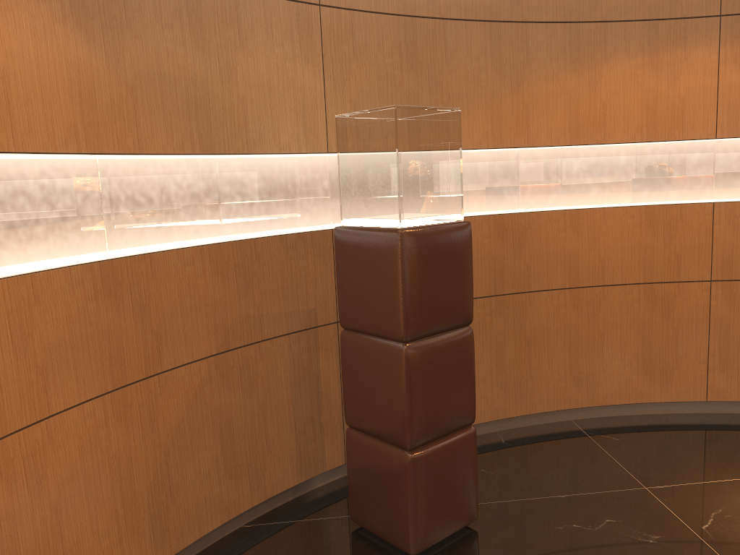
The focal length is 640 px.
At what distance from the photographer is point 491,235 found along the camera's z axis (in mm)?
4006

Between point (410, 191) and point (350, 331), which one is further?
point (350, 331)

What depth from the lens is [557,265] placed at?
13.7 ft

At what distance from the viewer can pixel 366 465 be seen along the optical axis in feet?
9.85

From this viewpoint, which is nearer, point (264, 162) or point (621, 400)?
point (264, 162)

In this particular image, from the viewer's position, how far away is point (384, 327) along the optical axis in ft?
9.11

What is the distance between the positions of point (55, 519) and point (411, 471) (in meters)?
1.40

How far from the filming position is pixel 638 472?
3610 millimetres

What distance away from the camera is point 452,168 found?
9.32ft

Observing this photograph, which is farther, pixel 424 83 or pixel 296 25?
pixel 424 83

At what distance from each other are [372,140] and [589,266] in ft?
6.94

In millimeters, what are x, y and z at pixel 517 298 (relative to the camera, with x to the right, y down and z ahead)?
(951, 133, 4124)

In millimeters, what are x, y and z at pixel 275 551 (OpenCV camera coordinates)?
(-443, 1289, 3013)

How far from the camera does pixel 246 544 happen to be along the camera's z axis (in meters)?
3.08

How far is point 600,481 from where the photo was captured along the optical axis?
3531 millimetres

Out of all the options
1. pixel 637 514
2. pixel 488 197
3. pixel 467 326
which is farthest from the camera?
pixel 488 197

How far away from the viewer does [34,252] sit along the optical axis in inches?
86.7

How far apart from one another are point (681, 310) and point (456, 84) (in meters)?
2.13

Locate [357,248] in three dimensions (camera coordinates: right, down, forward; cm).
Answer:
(-6, -13, 283)

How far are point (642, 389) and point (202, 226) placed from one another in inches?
124

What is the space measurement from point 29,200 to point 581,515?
9.30ft

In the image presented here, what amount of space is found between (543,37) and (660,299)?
187 cm

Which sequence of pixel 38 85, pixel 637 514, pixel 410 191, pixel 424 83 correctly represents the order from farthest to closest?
pixel 424 83
pixel 637 514
pixel 410 191
pixel 38 85
